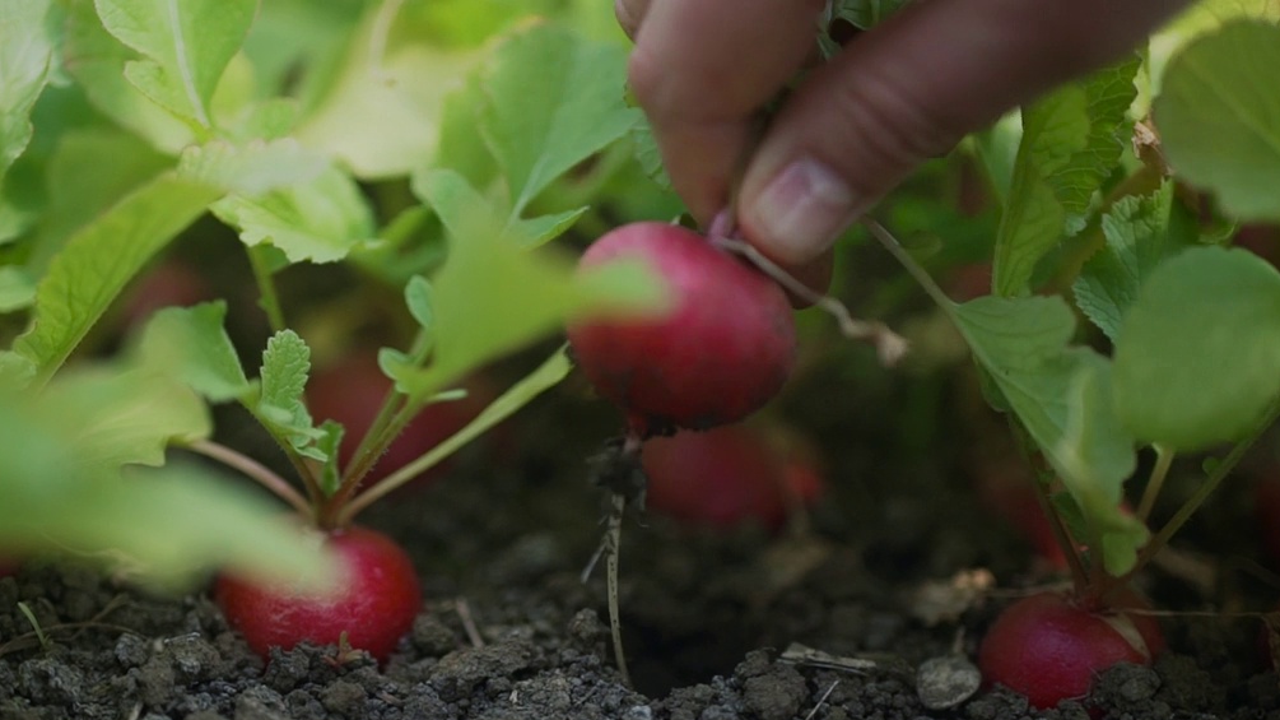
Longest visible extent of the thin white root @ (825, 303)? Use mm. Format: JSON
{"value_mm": 32}
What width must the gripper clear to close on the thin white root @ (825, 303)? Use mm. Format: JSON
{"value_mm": 2}
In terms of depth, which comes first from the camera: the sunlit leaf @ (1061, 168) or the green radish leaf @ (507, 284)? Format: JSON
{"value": "green radish leaf"}
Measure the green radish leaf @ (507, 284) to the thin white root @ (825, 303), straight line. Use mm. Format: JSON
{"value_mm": 60}
